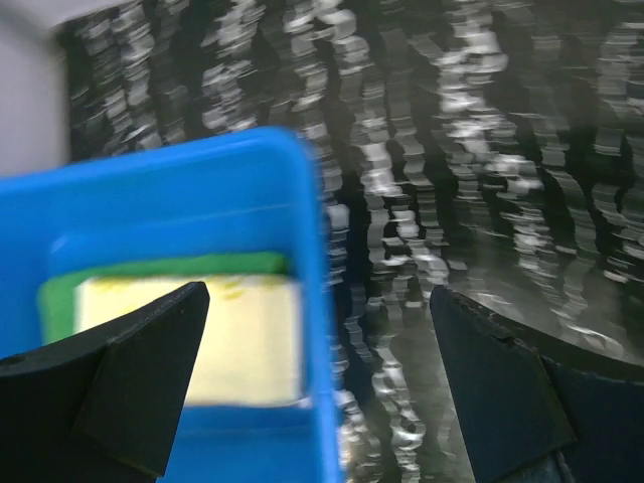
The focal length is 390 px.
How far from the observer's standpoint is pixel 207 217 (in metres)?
0.450

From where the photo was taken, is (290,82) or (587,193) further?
(290,82)

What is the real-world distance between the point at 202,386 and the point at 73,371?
35.1 cm

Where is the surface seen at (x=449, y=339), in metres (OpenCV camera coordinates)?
(0.041, 0.031, 0.129)

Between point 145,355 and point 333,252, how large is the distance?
1.077ft

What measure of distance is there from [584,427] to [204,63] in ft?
1.726

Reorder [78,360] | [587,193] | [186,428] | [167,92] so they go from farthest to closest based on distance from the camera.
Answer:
[167,92] → [186,428] → [587,193] → [78,360]

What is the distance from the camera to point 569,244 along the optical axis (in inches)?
14.88

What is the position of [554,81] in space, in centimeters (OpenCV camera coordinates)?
(23.8, -16.9, 39.9)

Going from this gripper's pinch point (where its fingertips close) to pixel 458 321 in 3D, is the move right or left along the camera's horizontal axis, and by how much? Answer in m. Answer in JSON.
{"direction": "right", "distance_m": 0.044}

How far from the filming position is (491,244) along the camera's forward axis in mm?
392

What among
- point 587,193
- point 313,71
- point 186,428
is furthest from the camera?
point 313,71

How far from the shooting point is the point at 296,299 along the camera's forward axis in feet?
1.257

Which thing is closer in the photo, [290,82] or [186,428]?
[186,428]

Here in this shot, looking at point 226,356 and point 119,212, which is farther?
point 119,212

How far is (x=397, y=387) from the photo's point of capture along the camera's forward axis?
39.3 centimetres

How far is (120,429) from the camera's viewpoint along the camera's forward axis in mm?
88

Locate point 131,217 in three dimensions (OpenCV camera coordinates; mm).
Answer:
(-218, -31, 443)

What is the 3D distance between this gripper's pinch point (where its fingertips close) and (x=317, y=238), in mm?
152

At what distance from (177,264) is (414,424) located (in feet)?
0.989

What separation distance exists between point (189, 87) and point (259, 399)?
37.6cm

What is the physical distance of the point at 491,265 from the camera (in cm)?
39.0

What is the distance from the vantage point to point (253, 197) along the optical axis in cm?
41.3

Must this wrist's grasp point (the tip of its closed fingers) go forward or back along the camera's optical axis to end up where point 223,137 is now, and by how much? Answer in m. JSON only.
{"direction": "forward", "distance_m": 0.172}

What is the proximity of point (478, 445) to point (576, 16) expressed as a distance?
0.471 meters

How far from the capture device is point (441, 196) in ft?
1.336

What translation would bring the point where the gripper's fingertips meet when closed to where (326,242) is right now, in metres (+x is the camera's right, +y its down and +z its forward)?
(0.005, -0.023, 0.276)
